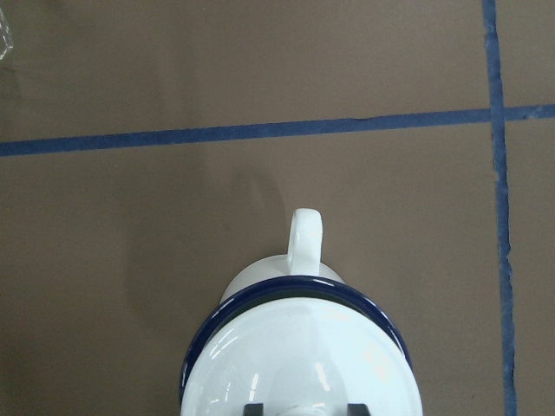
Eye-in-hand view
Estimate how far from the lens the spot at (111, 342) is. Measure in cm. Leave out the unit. 28.2
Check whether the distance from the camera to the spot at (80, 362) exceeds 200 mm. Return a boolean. True
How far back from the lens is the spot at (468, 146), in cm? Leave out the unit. 28.3
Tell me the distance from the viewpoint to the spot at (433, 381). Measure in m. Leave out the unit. 0.289
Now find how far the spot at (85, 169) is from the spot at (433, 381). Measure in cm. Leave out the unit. 28.8
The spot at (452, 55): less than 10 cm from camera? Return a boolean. False
